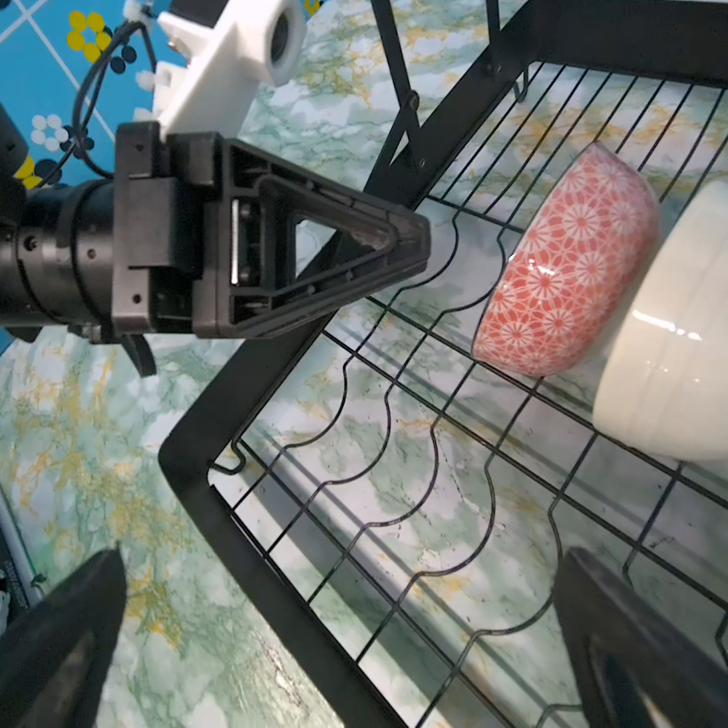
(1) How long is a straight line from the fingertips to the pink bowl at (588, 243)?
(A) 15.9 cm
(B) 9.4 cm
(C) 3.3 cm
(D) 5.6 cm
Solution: A
